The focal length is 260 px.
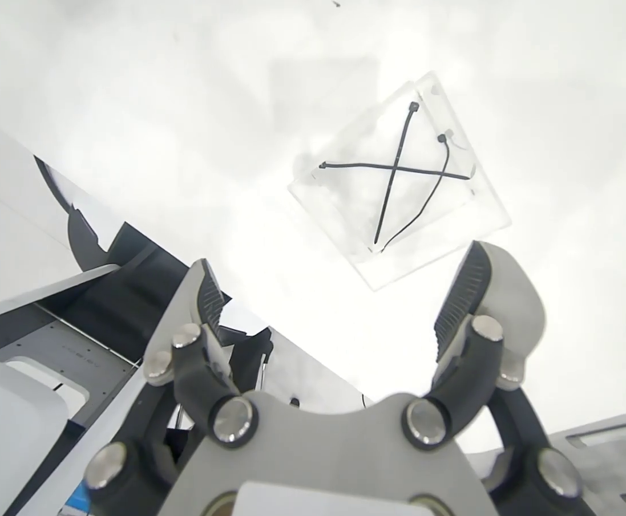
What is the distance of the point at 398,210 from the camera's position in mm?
183

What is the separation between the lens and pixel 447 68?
133mm

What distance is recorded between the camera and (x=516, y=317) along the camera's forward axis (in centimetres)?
7.2

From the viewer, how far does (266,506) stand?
0.167 feet

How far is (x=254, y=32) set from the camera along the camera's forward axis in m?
0.145

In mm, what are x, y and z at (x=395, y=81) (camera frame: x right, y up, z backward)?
(50, 107, -142)

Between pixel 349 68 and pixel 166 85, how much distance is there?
0.404 ft

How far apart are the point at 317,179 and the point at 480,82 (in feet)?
0.378

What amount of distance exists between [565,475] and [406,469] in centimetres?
3.7

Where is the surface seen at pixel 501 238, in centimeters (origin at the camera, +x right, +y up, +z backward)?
(14.2, 1.5, -17.8)

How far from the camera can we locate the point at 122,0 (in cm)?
15.1

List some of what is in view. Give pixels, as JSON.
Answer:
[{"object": "clear square plastic tray", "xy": [460, 210]}]

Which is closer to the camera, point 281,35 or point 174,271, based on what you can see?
point 281,35

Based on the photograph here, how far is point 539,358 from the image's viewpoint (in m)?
0.227

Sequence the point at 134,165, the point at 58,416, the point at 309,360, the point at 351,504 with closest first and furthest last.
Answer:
the point at 351,504, the point at 134,165, the point at 58,416, the point at 309,360

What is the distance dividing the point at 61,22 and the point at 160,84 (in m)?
0.068

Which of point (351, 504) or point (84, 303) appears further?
point (84, 303)

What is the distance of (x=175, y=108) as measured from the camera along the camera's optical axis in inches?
7.04
